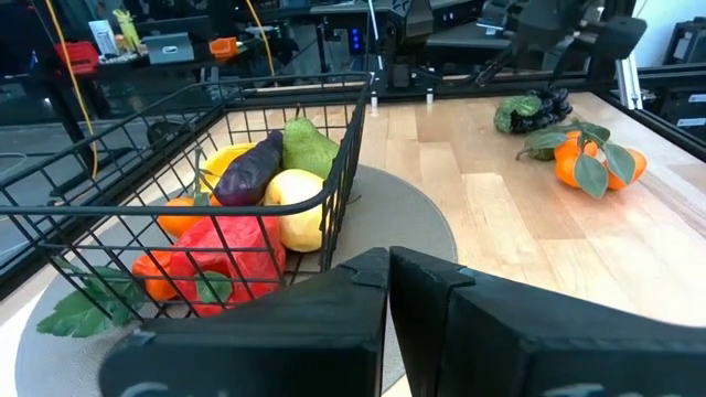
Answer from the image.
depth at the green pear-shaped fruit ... 37 cm.
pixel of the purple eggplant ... (253, 169)
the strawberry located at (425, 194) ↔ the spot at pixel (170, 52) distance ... No strawberry in this image.
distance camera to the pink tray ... Not in the image.
